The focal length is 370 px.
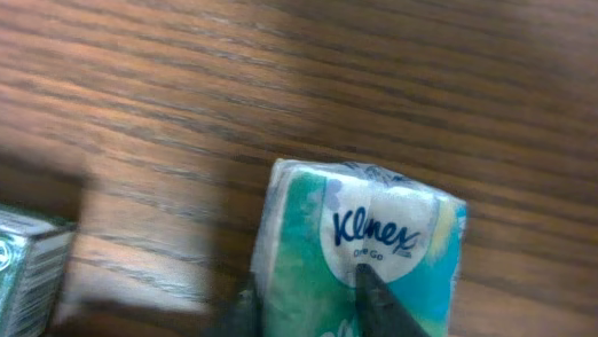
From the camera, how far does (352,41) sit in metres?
0.12

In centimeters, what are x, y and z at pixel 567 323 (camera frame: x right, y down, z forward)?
(8.7, 5.0, 12.0)

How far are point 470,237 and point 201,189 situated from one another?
8.6 centimetres

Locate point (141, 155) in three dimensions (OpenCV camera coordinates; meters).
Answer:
(-0.048, -0.004, 0.113)

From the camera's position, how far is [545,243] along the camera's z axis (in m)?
0.12

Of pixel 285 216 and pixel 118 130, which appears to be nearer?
pixel 285 216

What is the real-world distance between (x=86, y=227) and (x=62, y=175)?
0.02 metres

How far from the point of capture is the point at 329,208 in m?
0.08

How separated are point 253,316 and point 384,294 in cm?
2.7

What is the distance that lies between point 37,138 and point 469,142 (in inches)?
5.29

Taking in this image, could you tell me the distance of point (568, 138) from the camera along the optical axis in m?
0.12

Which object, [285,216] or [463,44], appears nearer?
[285,216]

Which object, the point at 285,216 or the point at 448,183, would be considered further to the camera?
the point at 448,183

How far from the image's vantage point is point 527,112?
122 mm

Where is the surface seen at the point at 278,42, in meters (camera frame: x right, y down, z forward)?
(-0.006, -0.040, 0.117)

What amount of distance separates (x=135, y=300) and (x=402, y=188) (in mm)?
84

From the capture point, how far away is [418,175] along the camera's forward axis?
0.12 m

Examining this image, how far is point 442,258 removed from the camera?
92 mm

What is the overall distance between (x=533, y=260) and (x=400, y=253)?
0.06 m

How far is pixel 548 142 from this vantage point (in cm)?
12.2

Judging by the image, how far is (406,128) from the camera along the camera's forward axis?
0.12 meters
